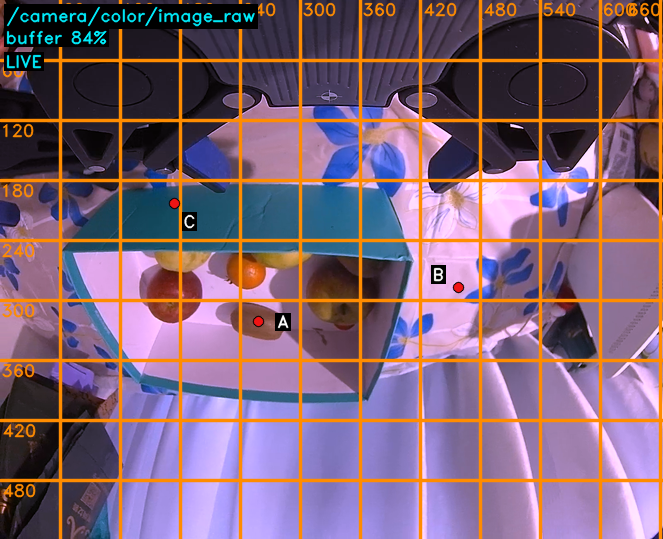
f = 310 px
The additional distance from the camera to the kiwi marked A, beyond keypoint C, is 10.5 cm.
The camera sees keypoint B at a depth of 36.2 cm.
